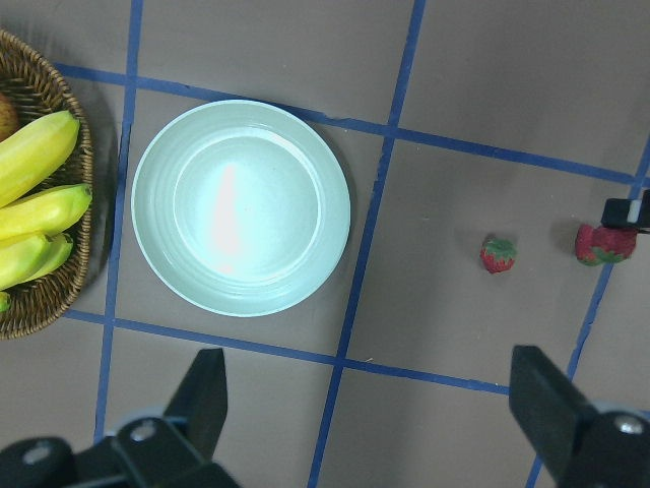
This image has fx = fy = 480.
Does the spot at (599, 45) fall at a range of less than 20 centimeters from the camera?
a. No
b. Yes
a
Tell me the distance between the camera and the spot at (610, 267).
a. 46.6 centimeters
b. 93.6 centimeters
a
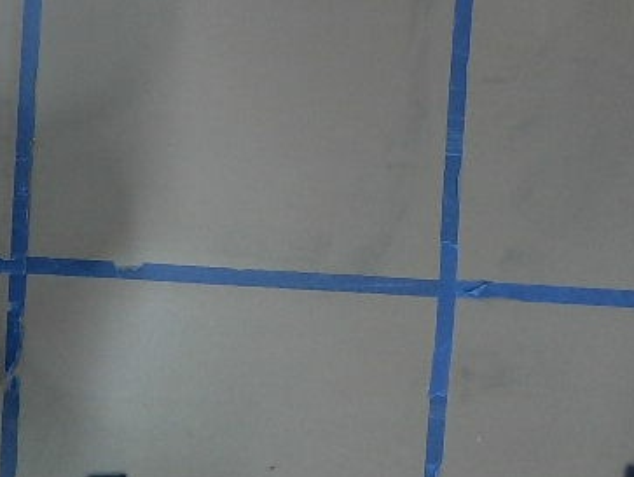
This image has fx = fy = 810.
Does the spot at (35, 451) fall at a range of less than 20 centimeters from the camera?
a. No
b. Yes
a
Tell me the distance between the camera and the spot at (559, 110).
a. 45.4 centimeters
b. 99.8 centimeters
a
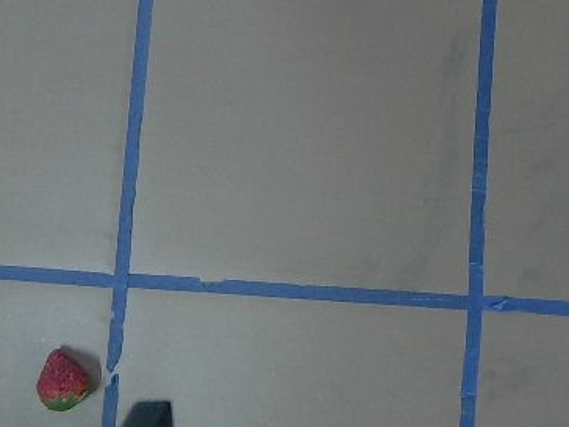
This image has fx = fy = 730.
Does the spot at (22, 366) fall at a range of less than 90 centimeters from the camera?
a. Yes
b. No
a
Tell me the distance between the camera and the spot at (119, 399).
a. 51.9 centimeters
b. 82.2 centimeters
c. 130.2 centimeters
a
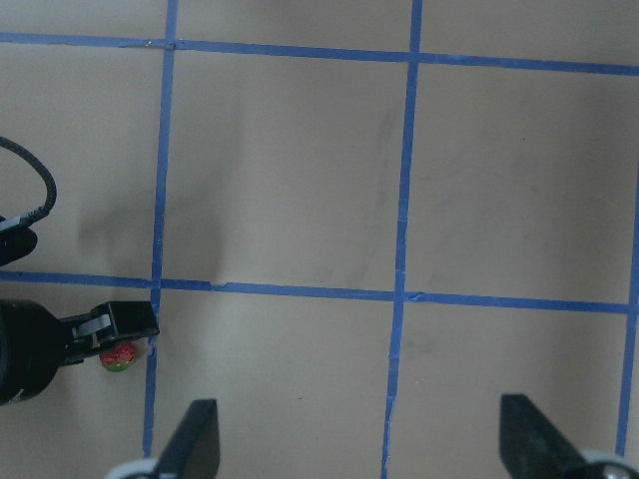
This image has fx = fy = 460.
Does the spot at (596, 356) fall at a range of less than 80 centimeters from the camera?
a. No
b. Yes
b
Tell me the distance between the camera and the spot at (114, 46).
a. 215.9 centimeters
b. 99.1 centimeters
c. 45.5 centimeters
c
